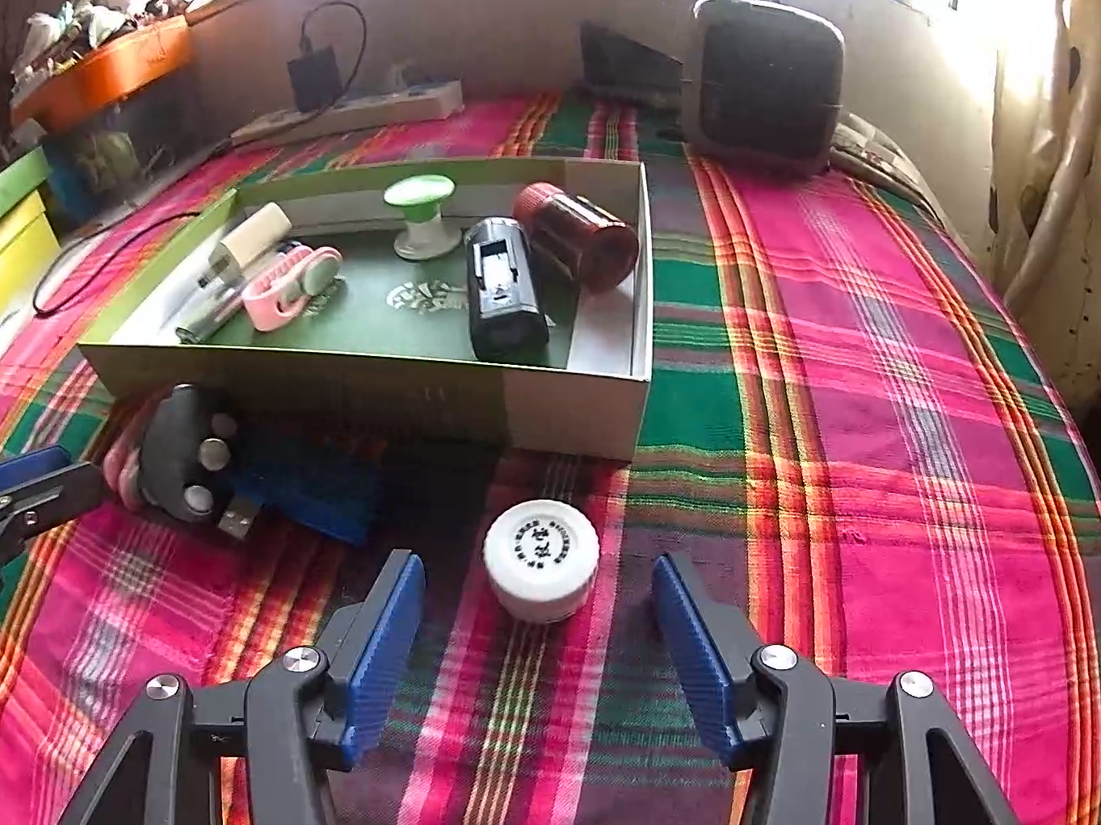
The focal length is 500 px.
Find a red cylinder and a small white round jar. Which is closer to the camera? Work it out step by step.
Red cylinder: at (578, 234), depth ≈ 17.9 cm
Small white round jar: at (541, 562), depth ≈ 11.2 cm
Compare the depths: 11.2 < 17.9
Closer: small white round jar
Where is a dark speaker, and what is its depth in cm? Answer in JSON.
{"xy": [766, 83], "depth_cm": 25.1}
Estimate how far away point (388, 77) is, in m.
0.403
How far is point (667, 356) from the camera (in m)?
0.179
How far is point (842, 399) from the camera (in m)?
0.163
